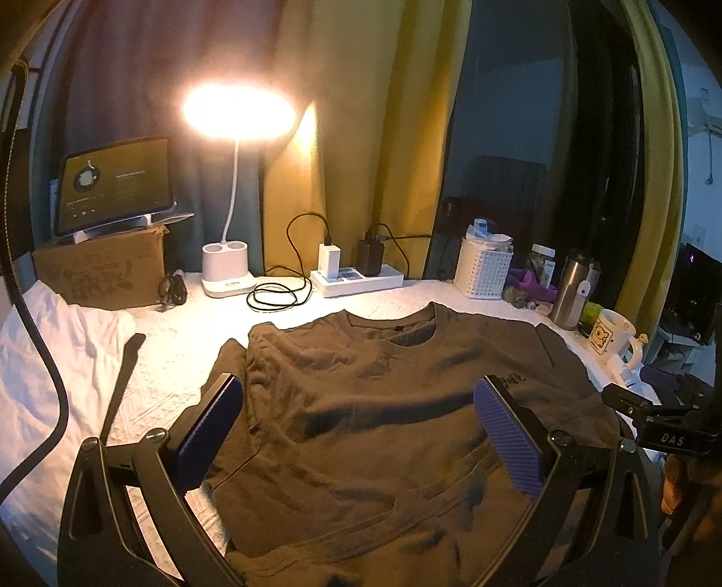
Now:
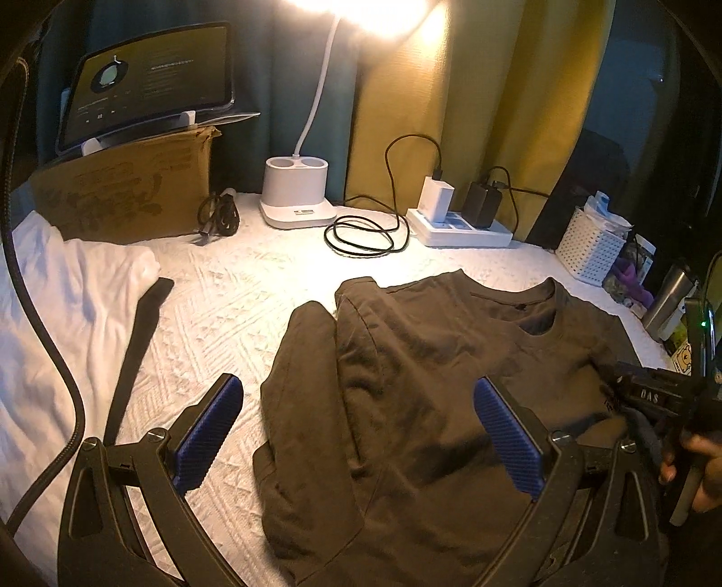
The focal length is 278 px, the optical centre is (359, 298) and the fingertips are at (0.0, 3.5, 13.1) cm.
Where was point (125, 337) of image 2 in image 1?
[117, 365]
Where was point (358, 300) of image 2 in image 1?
[257, 334]
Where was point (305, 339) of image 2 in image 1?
[226, 360]
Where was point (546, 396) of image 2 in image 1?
[415, 386]
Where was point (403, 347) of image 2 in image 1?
[287, 359]
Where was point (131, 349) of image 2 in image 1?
[121, 373]
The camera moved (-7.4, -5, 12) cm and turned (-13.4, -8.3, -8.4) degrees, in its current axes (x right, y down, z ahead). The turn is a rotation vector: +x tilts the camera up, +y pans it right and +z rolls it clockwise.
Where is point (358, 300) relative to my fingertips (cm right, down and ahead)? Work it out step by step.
Match in image 1: (257, 334)
Lens distortion: too large to triangulate
Estimated depth ≈ 22.4 cm
Right of the camera = (x − centre x) × depth / focal length = (358 − 359) × 22.4 / 278 = -0.1 cm
Down from the camera = (y − centre y) × depth / focal length = (300 − 298) × 22.4 / 278 = 0.2 cm
Offset = (right, down, depth) − fingertips = (-0.1, 0.2, 22.4) − (0.0, 3.5, 13.1) = (-0.1, -3.3, 9.3) cm
Between the fingers? no
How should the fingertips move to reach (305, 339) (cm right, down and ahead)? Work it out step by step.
Match in image 1: (226, 360)
Lens distortion: noticeable, but triangulation still works here
With the camera's turn undone = (226, 360) rotated by (13.4, 8.3, 8.4) degrees = (272, 277)
Disparity in y = 277 − 339 = -62 px
Pixels from centre = 277 − 298 = -21 px
Depth = (focal length × move down − pixels from centre × move ahead) / disparity = (278 × (-5) − (-21) × 12) / (-62) = (-1390 − (-252)) / (-62) = -1138 / (-62) = 18.4 cm
Right of the camera = (x − centre x) × depth / focal length = (305 − 359) × 18.4 / 278 = -3.6 cm
Down from the camera = (y − centre y) × depth / focal length = (339 − 298) × 18.4 / 278 = 2.7 cm
Offset = (right, down, depth) − fingertips = (-3.6, 2.7, 18.4) − (0.0, 3.5, 13.1) = (-3.6, -0.8, 5.3) cm
Between the fingers? no
